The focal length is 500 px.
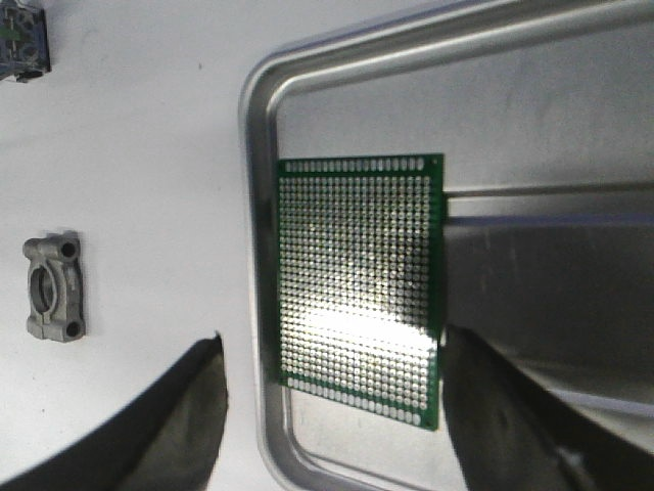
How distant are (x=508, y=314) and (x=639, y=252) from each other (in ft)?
0.110

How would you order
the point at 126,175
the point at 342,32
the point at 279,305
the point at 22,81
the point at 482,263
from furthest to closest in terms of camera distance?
1. the point at 22,81
2. the point at 126,175
3. the point at 279,305
4. the point at 342,32
5. the point at 482,263

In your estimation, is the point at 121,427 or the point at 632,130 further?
the point at 632,130

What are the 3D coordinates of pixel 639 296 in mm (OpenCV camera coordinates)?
(71, 14, 115)

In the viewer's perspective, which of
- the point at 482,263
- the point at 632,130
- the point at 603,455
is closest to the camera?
the point at 603,455

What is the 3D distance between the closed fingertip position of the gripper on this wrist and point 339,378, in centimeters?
5.1

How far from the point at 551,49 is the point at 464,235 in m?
0.050

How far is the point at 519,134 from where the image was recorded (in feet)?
0.418

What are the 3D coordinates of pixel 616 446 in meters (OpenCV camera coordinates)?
(0.040, 0.029, 0.069)

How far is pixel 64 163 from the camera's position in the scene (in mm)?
260

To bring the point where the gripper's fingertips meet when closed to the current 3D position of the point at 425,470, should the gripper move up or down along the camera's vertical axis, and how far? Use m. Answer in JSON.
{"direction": "down", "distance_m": 0.038}

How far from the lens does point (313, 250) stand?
167 mm

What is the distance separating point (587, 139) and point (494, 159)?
2.2 cm

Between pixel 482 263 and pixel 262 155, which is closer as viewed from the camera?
pixel 482 263

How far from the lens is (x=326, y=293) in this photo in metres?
0.165

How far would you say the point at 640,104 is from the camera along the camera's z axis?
0.368 ft

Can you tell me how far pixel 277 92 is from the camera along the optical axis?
171 mm

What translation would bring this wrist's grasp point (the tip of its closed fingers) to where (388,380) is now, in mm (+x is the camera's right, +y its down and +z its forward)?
(17, 13, 38)

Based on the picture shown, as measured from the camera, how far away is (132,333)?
0.238 m

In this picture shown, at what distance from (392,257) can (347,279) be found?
0.060 feet

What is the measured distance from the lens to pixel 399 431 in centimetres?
15.5

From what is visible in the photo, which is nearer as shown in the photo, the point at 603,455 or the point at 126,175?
the point at 603,455

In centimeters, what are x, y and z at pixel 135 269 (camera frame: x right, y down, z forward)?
(-8.7, 1.6, 23.2)

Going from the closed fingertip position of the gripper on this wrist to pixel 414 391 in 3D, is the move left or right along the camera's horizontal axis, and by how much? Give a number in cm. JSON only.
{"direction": "right", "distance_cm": 2.4}

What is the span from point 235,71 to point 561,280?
0.430 ft

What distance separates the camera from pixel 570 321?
0.124 meters

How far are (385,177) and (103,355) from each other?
183 mm
